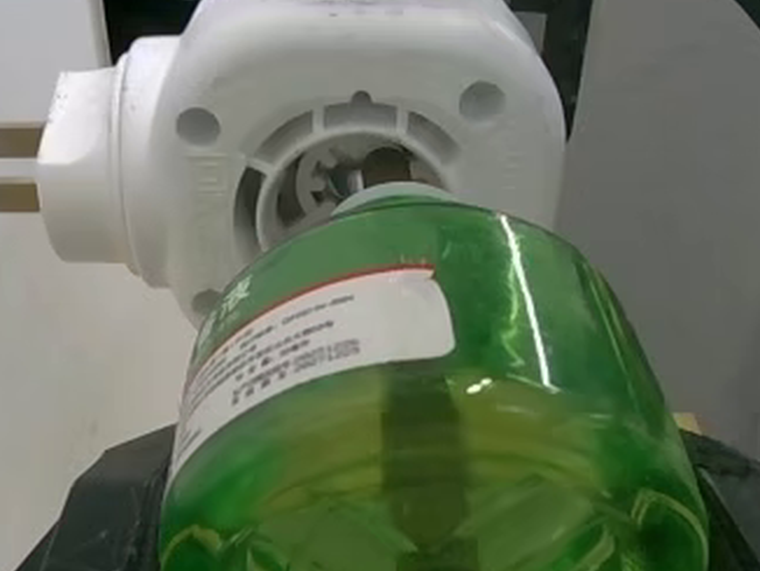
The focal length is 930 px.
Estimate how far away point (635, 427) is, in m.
0.063
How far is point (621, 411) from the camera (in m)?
0.063
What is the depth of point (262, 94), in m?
0.112
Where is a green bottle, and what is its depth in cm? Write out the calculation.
Pixel: (434, 520)
Endpoints: (173, 466), (688, 466)
Apparent size = 688 - 173 = 515 px
Real size ≈ 3.7 cm
Depth = focal length × real size / apparent size = 930 × 3.7 / 515 = 6.7 cm
